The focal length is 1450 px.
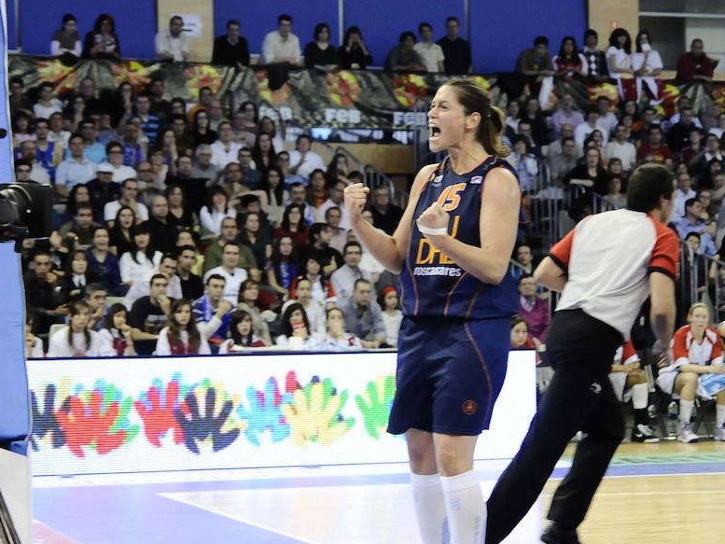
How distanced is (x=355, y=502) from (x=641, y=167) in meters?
3.73

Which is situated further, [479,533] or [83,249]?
[83,249]

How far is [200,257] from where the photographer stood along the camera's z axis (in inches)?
572

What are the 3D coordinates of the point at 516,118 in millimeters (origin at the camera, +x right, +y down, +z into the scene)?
(2047, -2035, 19155)

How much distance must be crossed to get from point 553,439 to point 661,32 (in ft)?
60.6

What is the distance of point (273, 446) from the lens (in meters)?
12.2

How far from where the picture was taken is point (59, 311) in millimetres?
13154

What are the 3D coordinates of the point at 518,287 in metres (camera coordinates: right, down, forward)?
(1.71, 0.17, 15.87)

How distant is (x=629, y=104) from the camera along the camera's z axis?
2025 centimetres

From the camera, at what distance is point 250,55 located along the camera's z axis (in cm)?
2012

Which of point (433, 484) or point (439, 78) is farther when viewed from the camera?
point (439, 78)

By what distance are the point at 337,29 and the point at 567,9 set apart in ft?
12.7

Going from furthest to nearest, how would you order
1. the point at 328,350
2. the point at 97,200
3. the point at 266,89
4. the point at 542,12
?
1. the point at 542,12
2. the point at 266,89
3. the point at 97,200
4. the point at 328,350

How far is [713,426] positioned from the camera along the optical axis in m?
14.7

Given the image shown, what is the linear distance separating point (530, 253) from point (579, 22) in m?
7.64

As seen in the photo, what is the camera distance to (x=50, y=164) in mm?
15763

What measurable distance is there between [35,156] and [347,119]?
4773 mm

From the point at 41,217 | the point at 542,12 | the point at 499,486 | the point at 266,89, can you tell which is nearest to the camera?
the point at 41,217

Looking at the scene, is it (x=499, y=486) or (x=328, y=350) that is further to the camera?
(x=328, y=350)

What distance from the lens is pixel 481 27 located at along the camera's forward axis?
22.7 metres

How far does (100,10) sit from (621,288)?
15.3 meters

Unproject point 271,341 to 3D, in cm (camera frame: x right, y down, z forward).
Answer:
(-85, 66, 1374)

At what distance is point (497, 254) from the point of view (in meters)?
5.37
